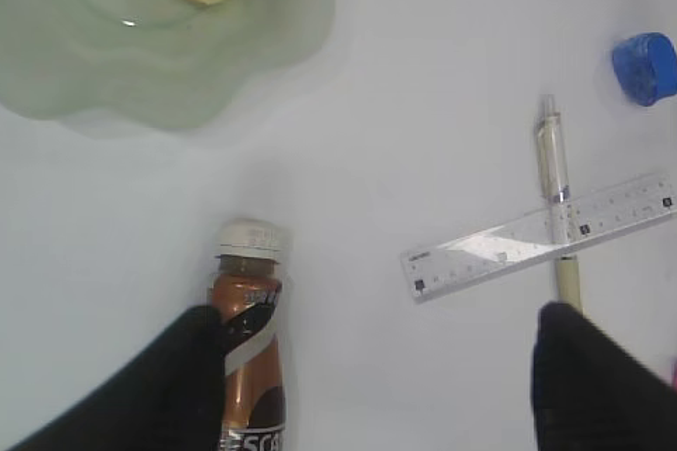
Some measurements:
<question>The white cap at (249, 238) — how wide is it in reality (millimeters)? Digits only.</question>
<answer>19</answer>
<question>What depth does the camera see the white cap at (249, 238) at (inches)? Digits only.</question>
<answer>13.6</answer>
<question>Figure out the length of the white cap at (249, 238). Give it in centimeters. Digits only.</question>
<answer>3.0</answer>
